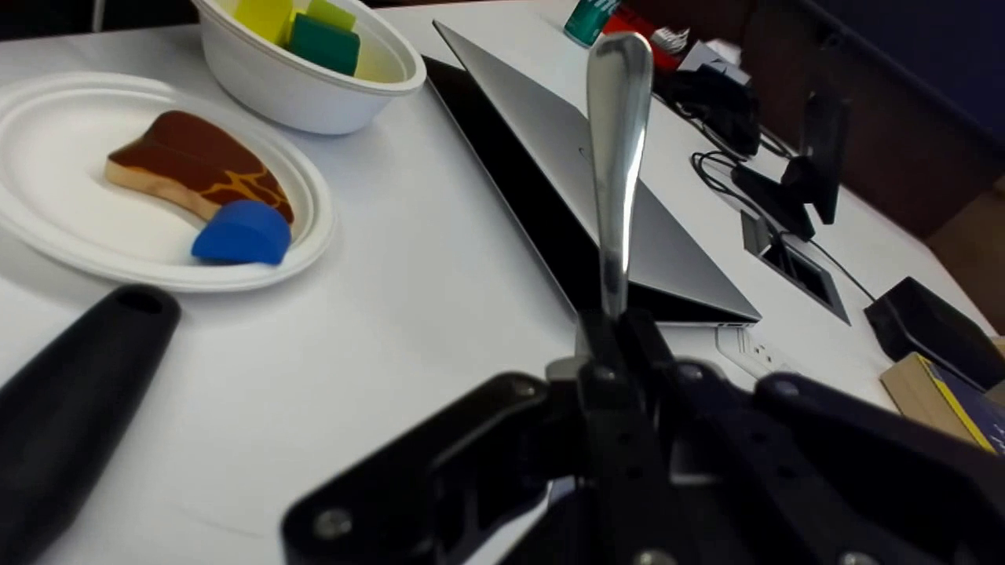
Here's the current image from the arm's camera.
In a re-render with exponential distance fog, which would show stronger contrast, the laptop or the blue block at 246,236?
the blue block
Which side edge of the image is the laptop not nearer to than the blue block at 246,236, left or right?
left
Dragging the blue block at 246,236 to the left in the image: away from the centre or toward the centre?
away from the centre
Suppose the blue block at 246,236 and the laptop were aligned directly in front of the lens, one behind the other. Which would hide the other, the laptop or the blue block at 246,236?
the blue block
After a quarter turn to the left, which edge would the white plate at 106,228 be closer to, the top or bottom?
bottom
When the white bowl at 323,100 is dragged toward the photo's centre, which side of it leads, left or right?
right
